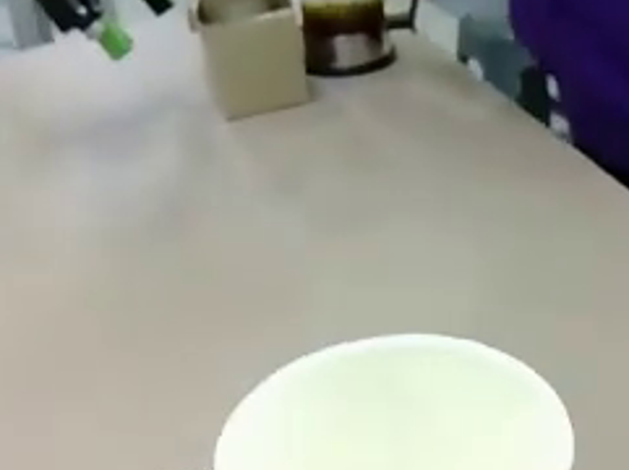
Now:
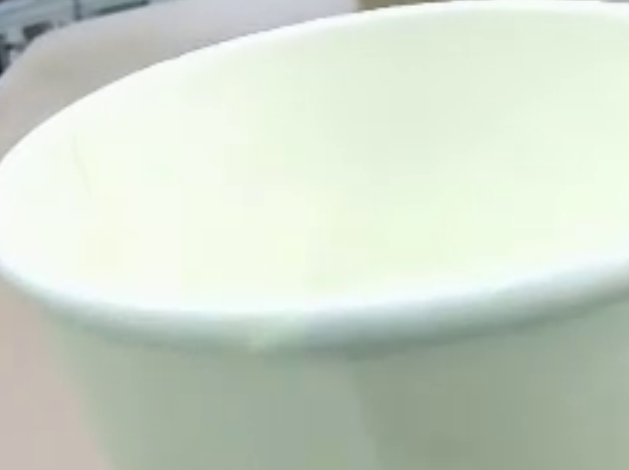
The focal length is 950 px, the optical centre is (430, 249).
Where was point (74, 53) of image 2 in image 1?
out of view
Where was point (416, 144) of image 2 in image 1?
[360, 386]
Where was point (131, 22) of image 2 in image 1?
out of view
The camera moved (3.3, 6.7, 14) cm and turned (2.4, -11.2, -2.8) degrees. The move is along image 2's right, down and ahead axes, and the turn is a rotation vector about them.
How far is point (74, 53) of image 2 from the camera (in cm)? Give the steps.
Same point in image 1: out of view, so can't triangulate
Depth by eye ≈ 90.8 cm
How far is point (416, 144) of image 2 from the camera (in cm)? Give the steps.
Same point in image 1: (360, 386)
Lens distortion: small
Without the rotation = (360, 386) rotated by (-2.4, 11.2, 2.8) degrees = (539, 429)
Disparity in y = 429 - 144 = 285 px
Pixels from centre = 429 - 249 = 180 px
Depth = (focal length * move down - pixels from centre * move ahead) / disparity = (950 * 6.7 - 180 * 14) / 285 = (6365 - 2520) / 285 = 3845 / 285 = 13.5 cm
